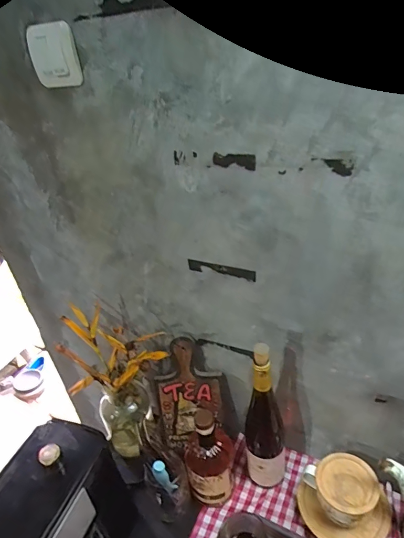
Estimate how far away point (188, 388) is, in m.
0.77
